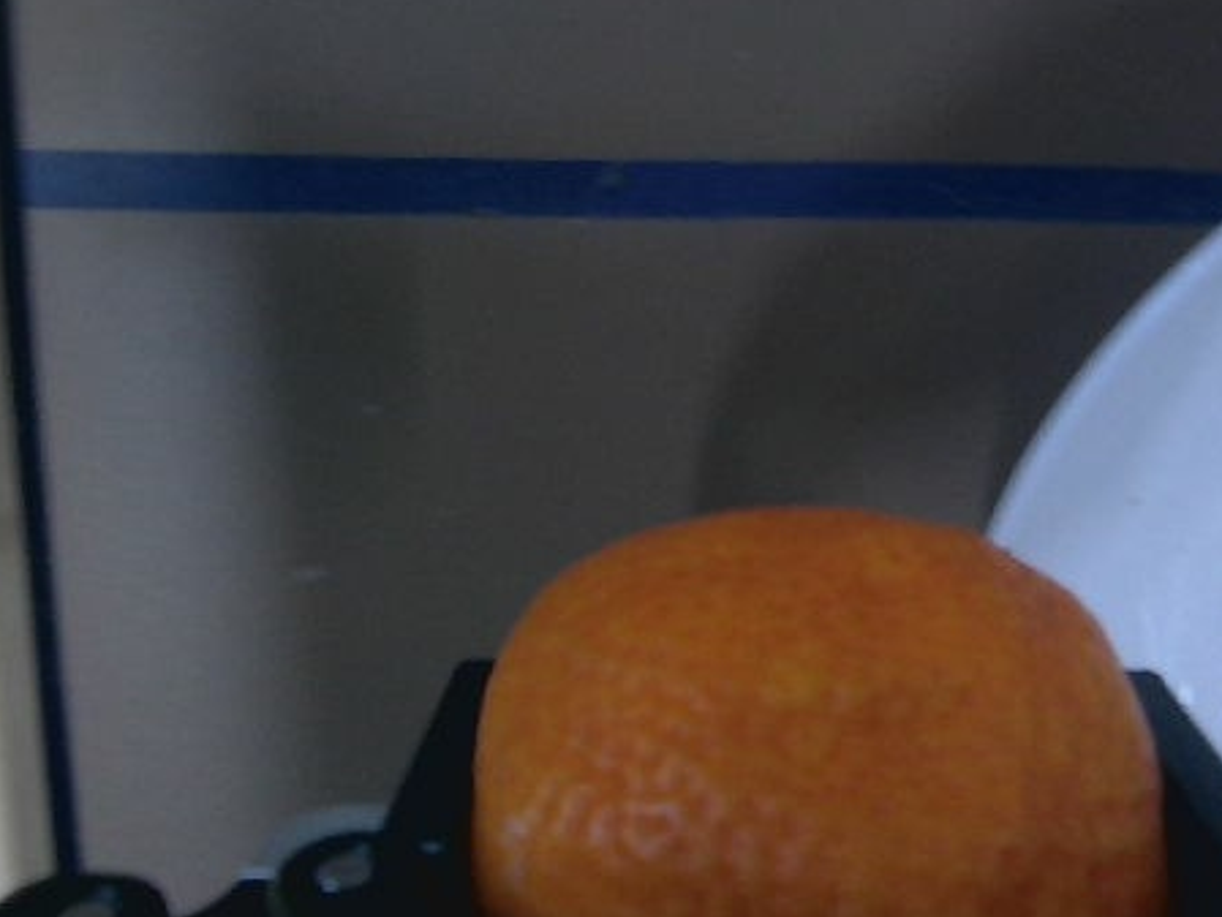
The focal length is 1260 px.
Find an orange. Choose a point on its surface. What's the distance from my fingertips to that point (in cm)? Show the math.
Where the fingertips would meet: pixel (793, 746), depth ~ 16.0 cm
Orange: pixel (777, 722), depth ~ 11.5 cm
Forward = object depth - fingertip depth = 11.5 - 16.0 = -4.5 cm
Right of the fingertips ~ -0.5 cm
Down from the fingertips ~ -1.8 cm
Distance = sqrt(forward**2 + right**2 + down**2) = sqrt((-4.5)**2 + (-0.5)**2 + (-1.8)**2) = 4.9 cm
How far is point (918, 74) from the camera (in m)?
0.21
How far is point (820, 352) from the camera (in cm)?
22.6
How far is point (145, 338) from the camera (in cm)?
21.8
